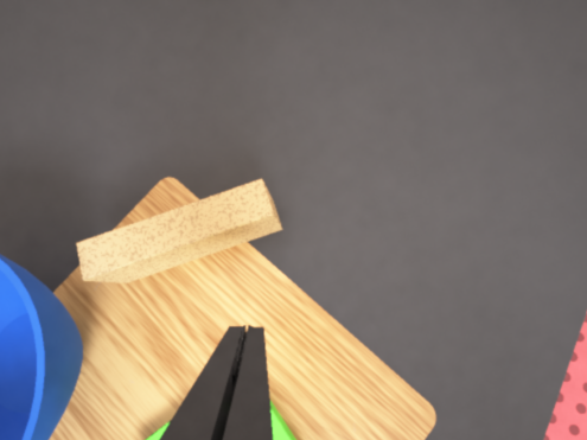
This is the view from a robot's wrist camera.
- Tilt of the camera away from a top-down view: 14 deg
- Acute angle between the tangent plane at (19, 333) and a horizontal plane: 0 deg
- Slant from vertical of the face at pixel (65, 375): 24 deg
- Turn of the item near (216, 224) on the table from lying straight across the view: 18 deg
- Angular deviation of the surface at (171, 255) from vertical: 1 deg
